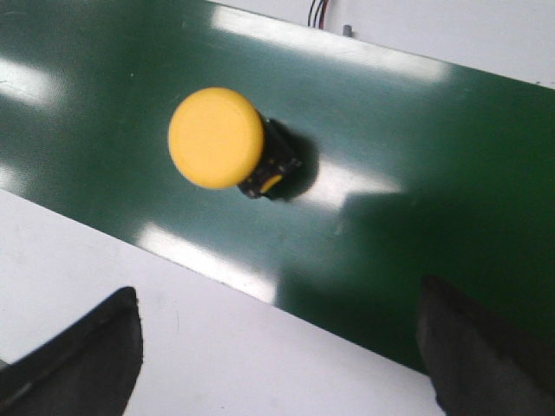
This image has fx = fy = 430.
In image space, the end effector points at the yellow-capped button after moving up.
